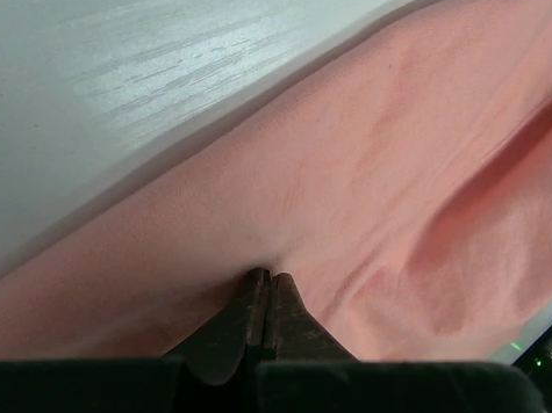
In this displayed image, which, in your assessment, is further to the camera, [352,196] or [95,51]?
[352,196]

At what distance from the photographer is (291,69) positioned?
0.11m

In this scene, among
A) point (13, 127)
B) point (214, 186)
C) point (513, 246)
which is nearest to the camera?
point (13, 127)

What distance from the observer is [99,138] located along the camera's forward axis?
0.09 metres

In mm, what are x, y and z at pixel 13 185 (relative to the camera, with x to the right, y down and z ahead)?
(-50, -4, 88)

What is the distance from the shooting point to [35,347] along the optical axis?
100 mm

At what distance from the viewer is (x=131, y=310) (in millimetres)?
111

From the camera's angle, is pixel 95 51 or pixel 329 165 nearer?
pixel 95 51

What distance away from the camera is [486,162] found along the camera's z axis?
19.6cm

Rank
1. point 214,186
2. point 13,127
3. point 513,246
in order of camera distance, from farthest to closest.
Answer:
1. point 513,246
2. point 214,186
3. point 13,127

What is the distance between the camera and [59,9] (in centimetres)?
7.8

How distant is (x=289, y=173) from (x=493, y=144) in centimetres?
11.5

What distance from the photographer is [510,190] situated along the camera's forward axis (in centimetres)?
19.5

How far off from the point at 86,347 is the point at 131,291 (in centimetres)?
1.7

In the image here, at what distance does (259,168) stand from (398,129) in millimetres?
52

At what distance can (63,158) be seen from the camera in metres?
0.09

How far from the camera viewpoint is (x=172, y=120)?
10.0cm

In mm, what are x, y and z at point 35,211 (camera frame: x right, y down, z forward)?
(-48, 1, 92)

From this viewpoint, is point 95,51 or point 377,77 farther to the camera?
point 377,77

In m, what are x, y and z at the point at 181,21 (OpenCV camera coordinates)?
(-0.019, -0.037, 0.092)

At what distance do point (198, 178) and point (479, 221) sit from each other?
0.14 m

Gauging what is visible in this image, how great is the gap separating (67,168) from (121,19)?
31 mm

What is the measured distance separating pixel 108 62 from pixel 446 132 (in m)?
0.12
